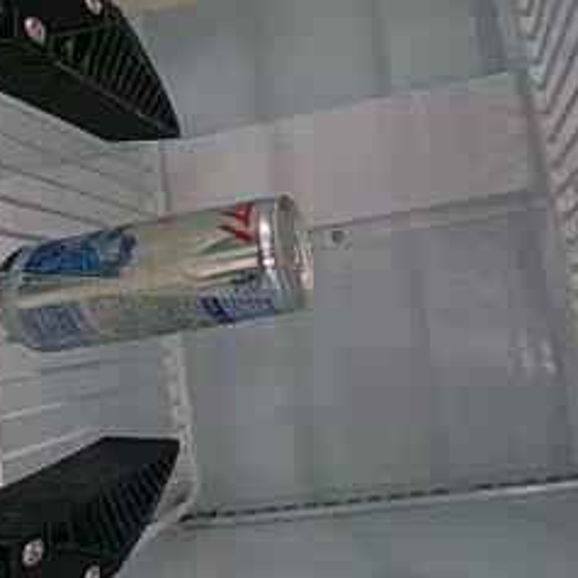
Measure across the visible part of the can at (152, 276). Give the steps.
Real size ≈ 4.9 cm
Edges: (143, 221), (163, 333)
Apparent size = √((163 − 143)² + (333 − 221)²) = 114 px
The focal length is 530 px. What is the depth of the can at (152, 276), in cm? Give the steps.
Depth = focal length × real size / apparent size = 530 × 4.9 / 114 = 22.8 cm
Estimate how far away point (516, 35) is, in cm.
37.1
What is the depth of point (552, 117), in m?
0.334
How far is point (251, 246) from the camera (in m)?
0.211
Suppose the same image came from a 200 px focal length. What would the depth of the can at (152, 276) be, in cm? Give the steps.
Depth = focal length × real size / apparent size = 200 × 4.9 / 114 = 8.6 cm
